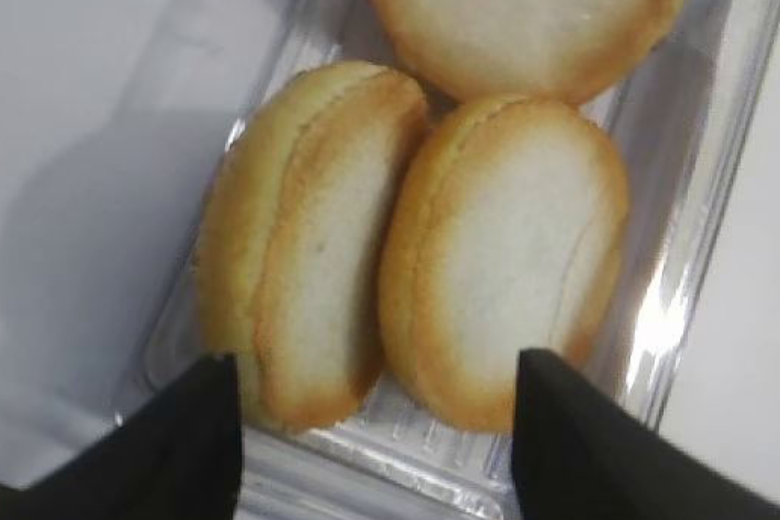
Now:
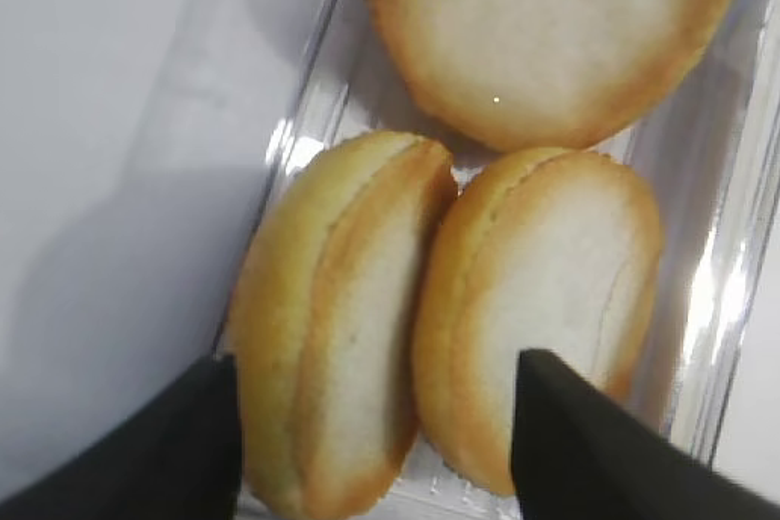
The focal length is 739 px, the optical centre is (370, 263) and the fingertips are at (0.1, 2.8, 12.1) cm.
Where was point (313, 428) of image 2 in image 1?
[275, 321]
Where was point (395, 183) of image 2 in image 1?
[368, 105]
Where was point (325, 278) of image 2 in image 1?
[295, 177]
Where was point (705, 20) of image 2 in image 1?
out of view
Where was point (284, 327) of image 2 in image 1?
[253, 216]
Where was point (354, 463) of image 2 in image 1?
[314, 372]
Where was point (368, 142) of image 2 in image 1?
[343, 65]
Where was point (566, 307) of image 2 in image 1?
[530, 251]
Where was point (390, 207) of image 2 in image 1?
[363, 127]
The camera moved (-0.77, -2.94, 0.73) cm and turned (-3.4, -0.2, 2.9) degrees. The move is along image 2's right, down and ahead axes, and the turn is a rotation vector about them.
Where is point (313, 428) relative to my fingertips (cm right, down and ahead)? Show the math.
Match in image 1: (275, 321)
Lens distortion: small
With the camera's turn undone = (275, 321) rotated by (3.4, 0.2, -2.9) degrees = (280, 282)
Disparity in y = 282 - 428 = -146 px
Pixels from centre = 282 - 263 = 19 px
Depth = (focal length * move down - pixels from centre * move ahead) / disparity = (739 * (-2.94) - 19 * 0.73) / (-146) = (-2172.66 - 13.87) / (-146) = -2186.53 / (-146) = 15.0 cm
Right of the camera = (x - centre x) * depth / focal length = (313 - 370) * 15.0 / 739 = -1.2 cm
Down from the camera = (y - centre y) * depth / focal length = (428 - 263) * 15.0 / 739 = 3.3 cm
Offset = (right, down, depth) - fingertips = (-1.2, 3.3, 15.0) - (0.1, 2.8, 12.1) = (-1.3, 0.5, 2.9) cm
Between the fingers? no
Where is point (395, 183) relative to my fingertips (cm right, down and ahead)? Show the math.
Match in image 1: (368, 105)
Lens distortion: small
With the camera's turn undone = (368, 105) rotated by (3.4, 0.2, -2.9) degrees = (361, 59)
Disparity in y = 59 - 183 = -124 px
Pixels from centre = 59 - 263 = -204 px
Depth = (focal length * move down - pixels from centre * move ahead) / disparity = (739 * (-2.94) - (-204) * 0.73) / (-124) = (-2172.66 - (-148.92)) / (-124) = -2023.74 / (-124) = 16.3 cm
Right of the camera = (x - centre x) * depth / focal length = (395 - 370) * 16.3 / 739 = 0.6 cm
Down from the camera = (y - centre y) * depth / focal length = (183 - 263) * 16.3 / 739 = -1.8 cm
Offset = (right, down, depth) - fingertips = (0.6, -1.8, 16.3) - (0.1, 2.8, 12.1) = (0.5, -4.6, 4.2) cm
Between the fingers? no
